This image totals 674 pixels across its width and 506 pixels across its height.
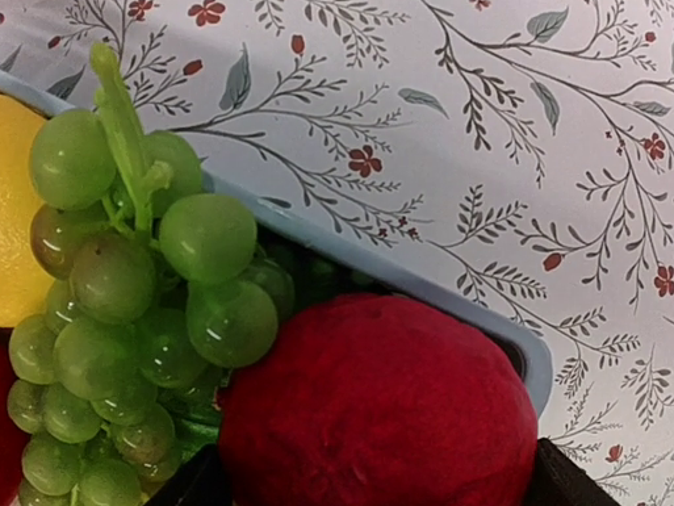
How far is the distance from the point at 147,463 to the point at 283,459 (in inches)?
2.18

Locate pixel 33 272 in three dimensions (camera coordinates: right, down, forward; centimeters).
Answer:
(-7.7, 0.6, 9.6)

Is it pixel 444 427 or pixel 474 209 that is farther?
pixel 474 209

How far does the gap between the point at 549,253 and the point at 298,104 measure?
13.6 centimetres

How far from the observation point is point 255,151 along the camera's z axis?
190 millimetres

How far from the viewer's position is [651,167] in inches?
7.80

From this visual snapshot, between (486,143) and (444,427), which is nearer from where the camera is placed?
(444,427)

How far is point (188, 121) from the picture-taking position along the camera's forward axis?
0.615 ft

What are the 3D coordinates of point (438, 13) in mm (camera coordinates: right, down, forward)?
(47, -114, 189)

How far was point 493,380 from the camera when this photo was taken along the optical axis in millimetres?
83

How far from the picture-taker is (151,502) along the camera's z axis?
0.228 ft

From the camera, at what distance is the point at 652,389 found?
0.206 metres

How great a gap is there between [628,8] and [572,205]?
0.130m

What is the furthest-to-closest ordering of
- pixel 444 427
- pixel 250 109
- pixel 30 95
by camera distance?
pixel 250 109 > pixel 30 95 > pixel 444 427

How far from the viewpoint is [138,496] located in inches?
4.30

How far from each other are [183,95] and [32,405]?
5.61 inches

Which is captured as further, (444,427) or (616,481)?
(616,481)

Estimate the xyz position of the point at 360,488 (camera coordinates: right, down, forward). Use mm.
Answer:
(4, 42, 72)

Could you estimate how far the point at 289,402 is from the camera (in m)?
0.080

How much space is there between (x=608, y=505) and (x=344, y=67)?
7.36 inches

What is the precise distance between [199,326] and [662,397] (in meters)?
0.261

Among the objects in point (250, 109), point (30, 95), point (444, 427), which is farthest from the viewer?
point (250, 109)

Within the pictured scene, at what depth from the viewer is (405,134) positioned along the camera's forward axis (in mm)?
192
